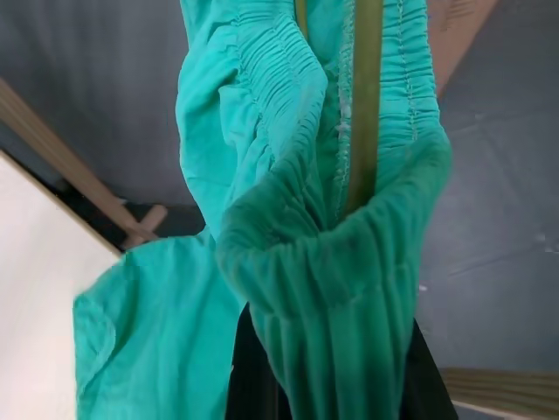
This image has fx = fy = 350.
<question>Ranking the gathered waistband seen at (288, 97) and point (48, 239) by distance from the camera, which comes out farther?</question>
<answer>Point (48, 239).</answer>
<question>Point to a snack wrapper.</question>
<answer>Can't see any snack wrapper.</answer>
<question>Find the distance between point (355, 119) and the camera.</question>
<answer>0.08 metres.</answer>
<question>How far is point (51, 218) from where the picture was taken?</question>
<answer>0.32 metres.</answer>
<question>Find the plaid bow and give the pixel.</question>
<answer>No plaid bow visible.</answer>
